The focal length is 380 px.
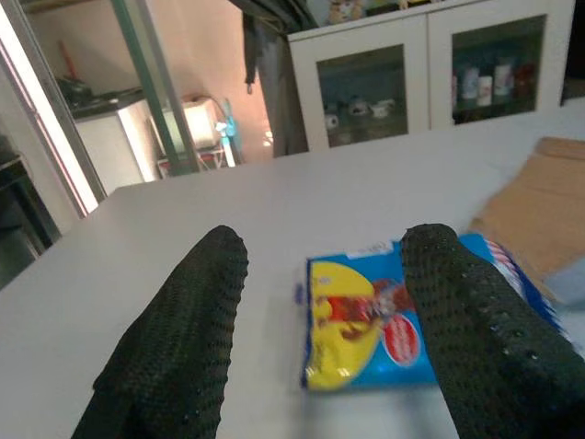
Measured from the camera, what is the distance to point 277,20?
1.19 metres

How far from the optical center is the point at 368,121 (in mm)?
1081

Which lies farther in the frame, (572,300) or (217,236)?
(572,300)

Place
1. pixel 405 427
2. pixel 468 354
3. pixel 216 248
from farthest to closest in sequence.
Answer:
pixel 405 427 → pixel 216 248 → pixel 468 354

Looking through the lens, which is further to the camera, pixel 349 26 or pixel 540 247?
pixel 349 26

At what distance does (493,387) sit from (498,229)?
27.7cm

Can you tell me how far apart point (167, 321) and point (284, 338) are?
207 millimetres

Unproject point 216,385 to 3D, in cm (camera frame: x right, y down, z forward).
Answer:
(-1.5, 3.2, 7.2)

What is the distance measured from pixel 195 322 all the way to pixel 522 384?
0.173ft

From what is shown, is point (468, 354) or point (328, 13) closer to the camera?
point (468, 354)

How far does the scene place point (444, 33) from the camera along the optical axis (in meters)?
0.92

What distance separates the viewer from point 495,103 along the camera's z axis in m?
1.03

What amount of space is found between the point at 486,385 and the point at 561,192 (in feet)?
1.16

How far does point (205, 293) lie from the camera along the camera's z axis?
0.235 ft

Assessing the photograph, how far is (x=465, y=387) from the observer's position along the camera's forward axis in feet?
0.23

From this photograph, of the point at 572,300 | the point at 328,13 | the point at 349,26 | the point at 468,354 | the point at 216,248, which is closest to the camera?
the point at 468,354

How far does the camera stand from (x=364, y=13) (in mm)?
1140

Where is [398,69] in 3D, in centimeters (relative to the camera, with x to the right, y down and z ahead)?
(28.3, -40.0, 98.5)

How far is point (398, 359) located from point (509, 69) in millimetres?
1056

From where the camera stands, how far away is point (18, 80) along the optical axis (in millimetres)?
1324

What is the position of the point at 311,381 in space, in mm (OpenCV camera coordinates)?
(10, 88, 201)

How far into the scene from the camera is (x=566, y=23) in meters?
0.90

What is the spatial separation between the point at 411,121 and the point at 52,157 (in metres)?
1.32
